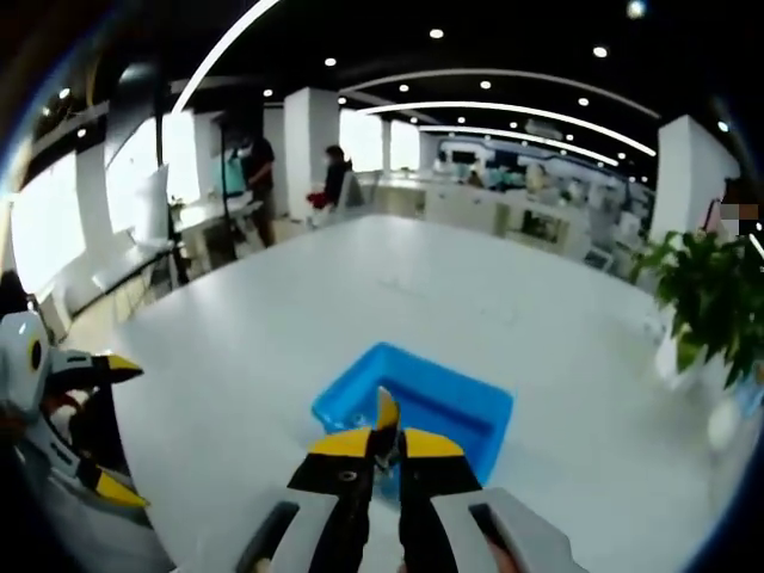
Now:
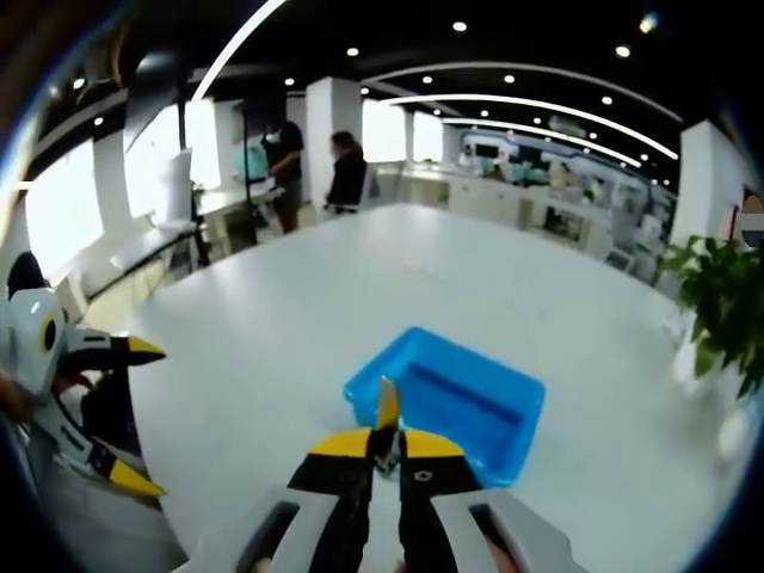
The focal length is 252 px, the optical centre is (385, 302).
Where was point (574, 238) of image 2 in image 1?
[552, 239]
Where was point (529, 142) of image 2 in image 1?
[506, 147]
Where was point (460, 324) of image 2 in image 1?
[430, 335]
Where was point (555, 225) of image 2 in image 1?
[533, 227]
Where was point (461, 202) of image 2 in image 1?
[437, 209]
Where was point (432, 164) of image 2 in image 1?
[409, 172]
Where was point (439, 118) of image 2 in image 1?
[416, 126]
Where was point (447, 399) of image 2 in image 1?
[416, 411]
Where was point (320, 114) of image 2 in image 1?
[298, 124]
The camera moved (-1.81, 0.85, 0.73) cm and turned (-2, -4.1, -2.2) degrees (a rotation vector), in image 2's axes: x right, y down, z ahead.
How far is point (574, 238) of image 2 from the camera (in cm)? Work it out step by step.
Match in image 1: (552, 239)
Lens distortion: too large to triangulate
Depth: about 330.5 cm
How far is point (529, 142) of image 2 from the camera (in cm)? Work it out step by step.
Match in image 1: (506, 147)
Lens distortion: too large to triangulate
Depth: about 378.5 cm
